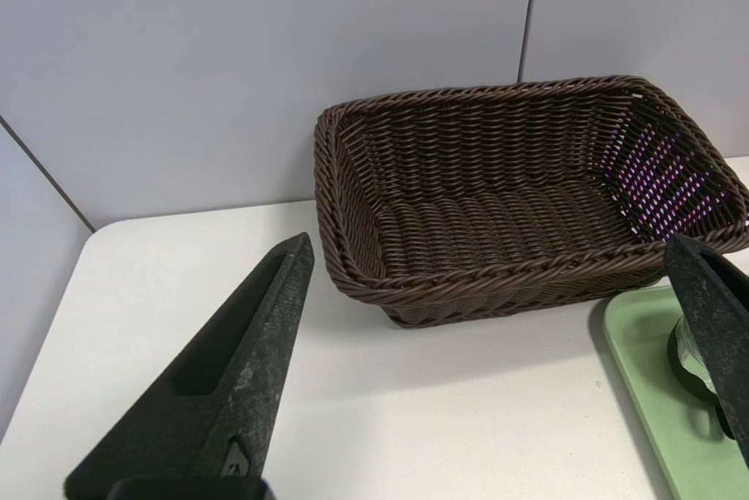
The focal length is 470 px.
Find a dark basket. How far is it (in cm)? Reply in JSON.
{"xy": [494, 271], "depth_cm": 28.5}
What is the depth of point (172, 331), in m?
0.37
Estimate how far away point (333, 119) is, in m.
0.37
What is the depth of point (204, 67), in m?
0.35
